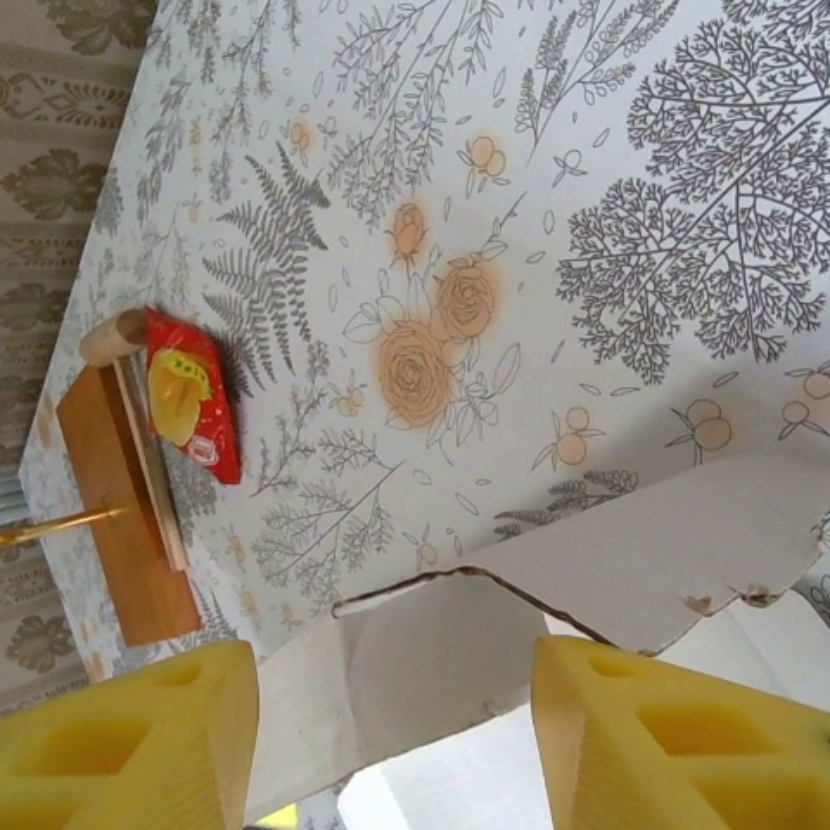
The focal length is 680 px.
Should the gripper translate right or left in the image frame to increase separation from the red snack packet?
right
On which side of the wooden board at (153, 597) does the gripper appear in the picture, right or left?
right
